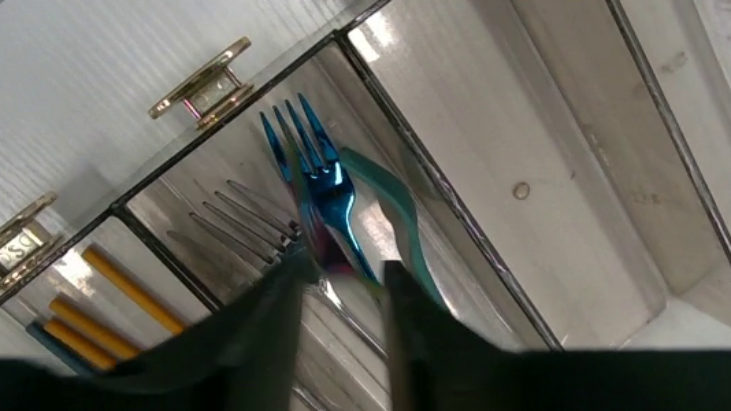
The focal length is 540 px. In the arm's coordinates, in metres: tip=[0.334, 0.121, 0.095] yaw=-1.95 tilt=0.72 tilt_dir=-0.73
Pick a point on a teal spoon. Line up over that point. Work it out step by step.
Teal spoon: pixel (393, 196)
Where the gripper would land: (299, 214)
Error right in the picture ≈ 0.040 m
Error up in the picture ≈ 0.005 m
Picture right, in the arm's axes = (cos(yaw), sin(yaw)) = (cos(-1.95), sin(-1.95)) = (-0.370, -0.929)
Picture up, in the arm's axes = (-sin(yaw), cos(yaw)) = (0.929, -0.370)
Move = error right × picture right + error up × picture up = 0.040 × (-0.370, -0.929) + 0.005 × (0.929, -0.370) = (-0.010, -0.039) m
New position = tip + move = (0.334, 0.121) + (-0.010, -0.039) = (0.324, 0.082) m
Length of the move = √((-0.010)² + (-0.039)²) = 0.040 m
Lined up before moving (within 0.02 m)? 0.040 ≥ 0.02, so no
